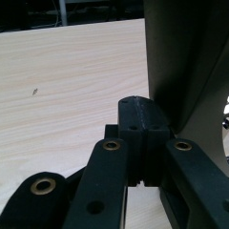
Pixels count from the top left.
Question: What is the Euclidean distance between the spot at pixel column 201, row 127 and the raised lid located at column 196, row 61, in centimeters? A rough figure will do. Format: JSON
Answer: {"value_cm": 4}

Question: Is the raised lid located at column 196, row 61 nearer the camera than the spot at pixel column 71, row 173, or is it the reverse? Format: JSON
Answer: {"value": "raised lid located at column 196, row 61"}

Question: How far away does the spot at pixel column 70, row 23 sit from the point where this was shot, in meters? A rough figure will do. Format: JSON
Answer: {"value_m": 1.87}

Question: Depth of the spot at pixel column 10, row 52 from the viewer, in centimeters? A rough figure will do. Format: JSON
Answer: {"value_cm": 40}

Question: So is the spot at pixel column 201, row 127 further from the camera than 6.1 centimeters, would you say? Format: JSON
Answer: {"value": true}

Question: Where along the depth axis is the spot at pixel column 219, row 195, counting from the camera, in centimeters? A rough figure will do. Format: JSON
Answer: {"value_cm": 5}

